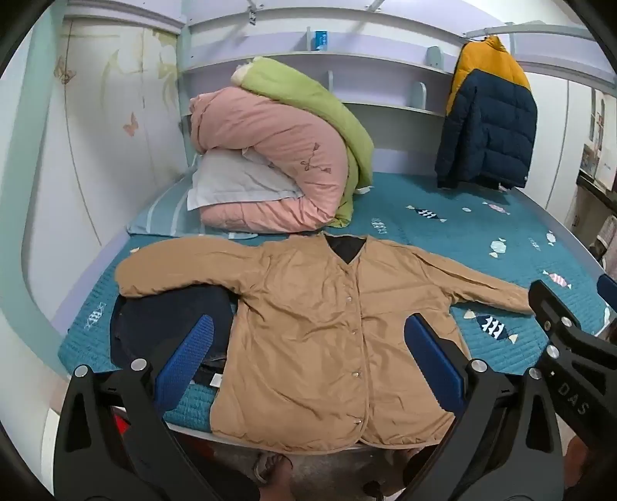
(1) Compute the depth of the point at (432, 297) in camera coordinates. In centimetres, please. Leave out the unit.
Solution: 47.0
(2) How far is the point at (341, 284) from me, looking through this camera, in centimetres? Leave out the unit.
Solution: 53.8
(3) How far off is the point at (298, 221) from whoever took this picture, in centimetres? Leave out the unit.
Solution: 68.4
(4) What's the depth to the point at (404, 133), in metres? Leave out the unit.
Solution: 1.108
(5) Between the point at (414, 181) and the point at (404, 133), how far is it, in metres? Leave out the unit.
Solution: 0.270
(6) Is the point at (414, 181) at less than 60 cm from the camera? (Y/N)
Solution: N
